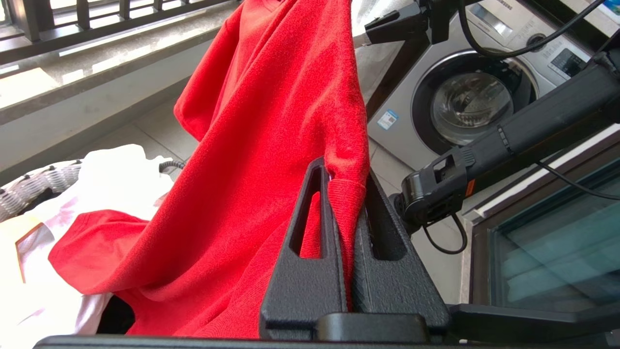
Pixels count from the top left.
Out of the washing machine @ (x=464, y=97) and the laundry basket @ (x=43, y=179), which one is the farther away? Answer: The washing machine
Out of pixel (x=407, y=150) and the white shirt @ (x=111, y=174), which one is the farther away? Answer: Pixel (x=407, y=150)
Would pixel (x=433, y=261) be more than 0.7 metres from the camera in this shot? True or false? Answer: True
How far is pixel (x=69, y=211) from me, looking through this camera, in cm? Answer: 53.7 centimetres
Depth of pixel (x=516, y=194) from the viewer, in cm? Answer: 139.2 centimetres
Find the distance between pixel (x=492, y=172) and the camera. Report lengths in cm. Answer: 44.1 centimetres
